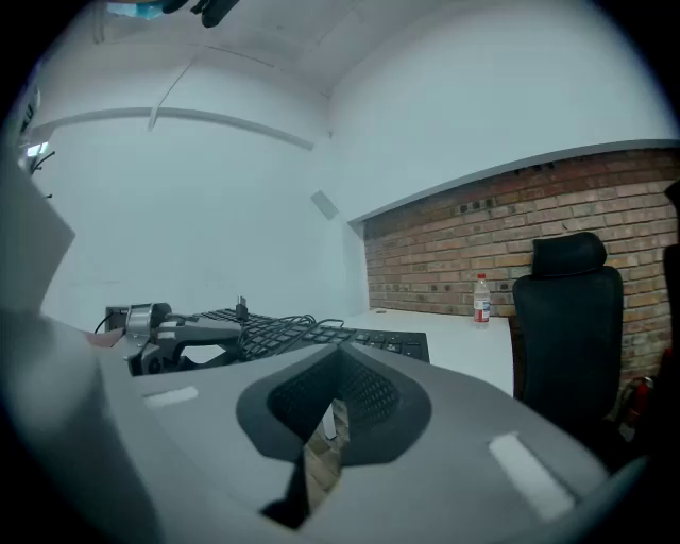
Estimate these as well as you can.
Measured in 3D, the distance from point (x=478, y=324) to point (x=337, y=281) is 96.0 centimeters.
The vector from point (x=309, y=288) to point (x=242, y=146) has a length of 124.2 centimeters.
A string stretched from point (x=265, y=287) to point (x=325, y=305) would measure 48.4 centimeters.
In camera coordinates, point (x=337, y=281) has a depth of 126.1 centimeters.
